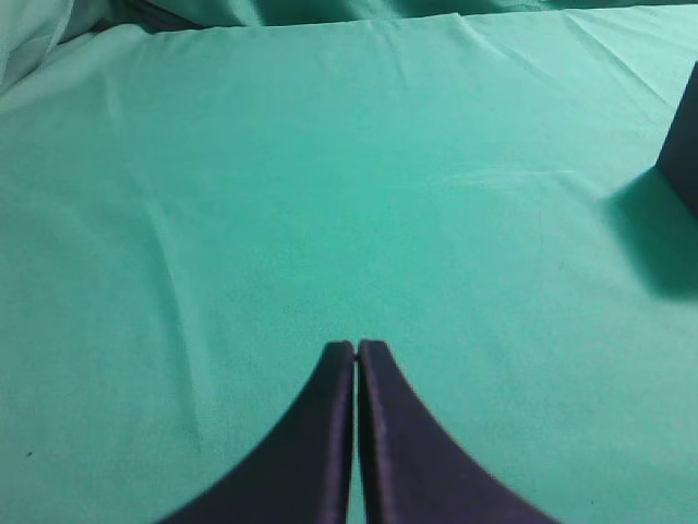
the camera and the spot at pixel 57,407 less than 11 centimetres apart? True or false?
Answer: false
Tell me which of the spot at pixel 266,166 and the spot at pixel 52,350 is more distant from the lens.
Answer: the spot at pixel 266,166
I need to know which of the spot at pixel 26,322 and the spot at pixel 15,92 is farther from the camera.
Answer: the spot at pixel 15,92
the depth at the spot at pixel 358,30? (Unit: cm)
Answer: 58.4 centimetres
